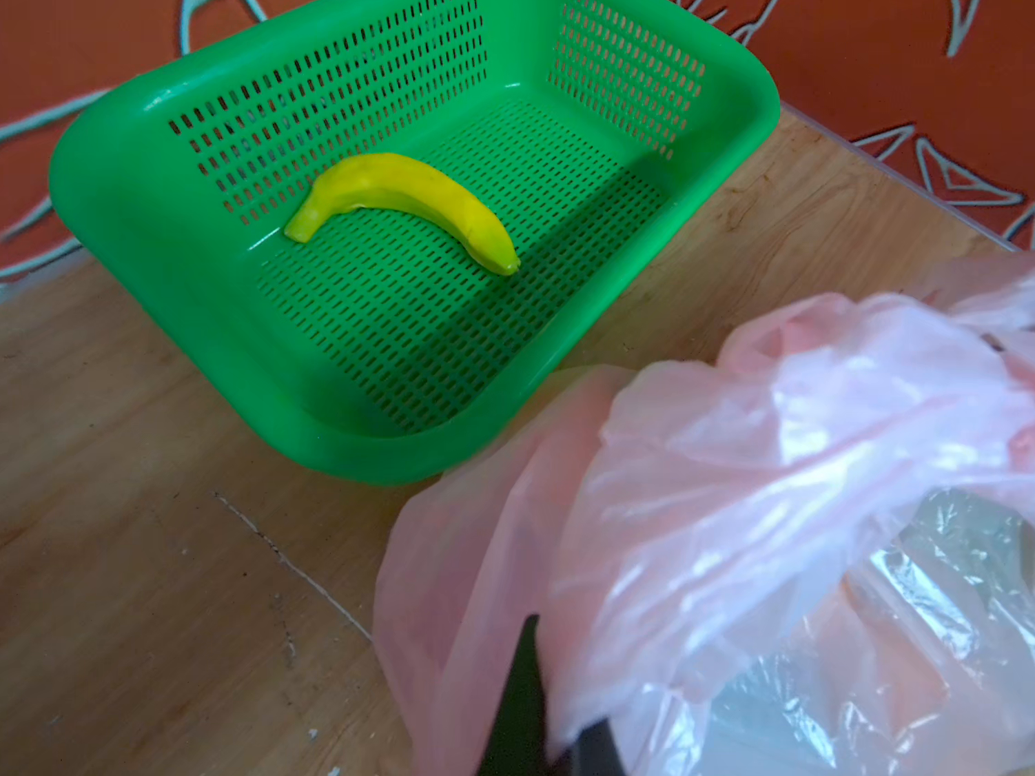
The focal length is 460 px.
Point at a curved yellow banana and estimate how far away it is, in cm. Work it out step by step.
Pixel: (369, 180)
Endpoints: (310, 192), (501, 223)
Size in the image = √((501 - 310)² + (223 - 192)²) = 193 px
Physical size ≈ 13.3 cm
Depth = focal length · physical size / size in the image = 460 · 13.3 / 193 = 31.7 cm
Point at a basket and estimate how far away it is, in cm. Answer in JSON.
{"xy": [581, 100], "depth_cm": 40.8}
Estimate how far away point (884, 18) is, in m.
0.443
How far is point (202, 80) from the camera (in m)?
0.256
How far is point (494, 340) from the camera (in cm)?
30.8
